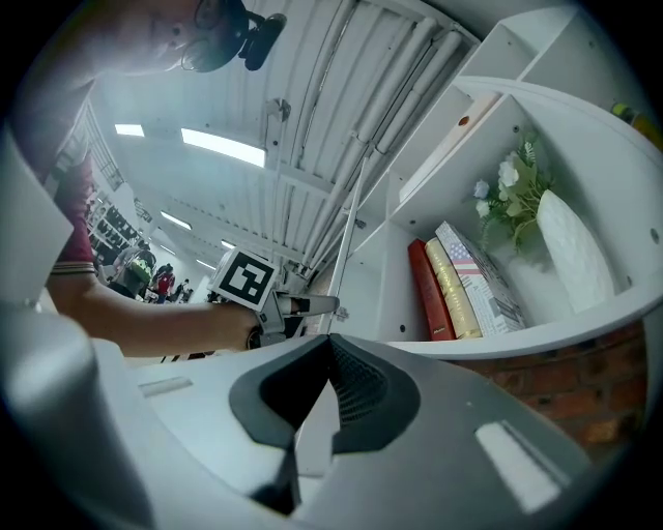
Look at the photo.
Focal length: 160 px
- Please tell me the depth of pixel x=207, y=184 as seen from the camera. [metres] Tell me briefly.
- From where the picture was taken, pixel x=207, y=184 is about 2.20 m away.
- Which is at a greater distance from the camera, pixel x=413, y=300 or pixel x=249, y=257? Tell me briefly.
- Between pixel x=413, y=300 and pixel x=249, y=257, the one lying at greater depth is pixel x=413, y=300.
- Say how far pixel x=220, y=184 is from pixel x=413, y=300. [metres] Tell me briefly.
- The distance of pixel x=220, y=184 from pixel x=413, y=300 is about 3.09 m.
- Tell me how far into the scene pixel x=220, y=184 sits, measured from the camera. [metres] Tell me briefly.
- Looking through the camera, pixel x=220, y=184 is about 2.15 m away.
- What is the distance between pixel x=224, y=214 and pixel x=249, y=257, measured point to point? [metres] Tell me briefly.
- The 3D distance between pixel x=224, y=214 and pixel x=249, y=257 comes to 3.59 m.
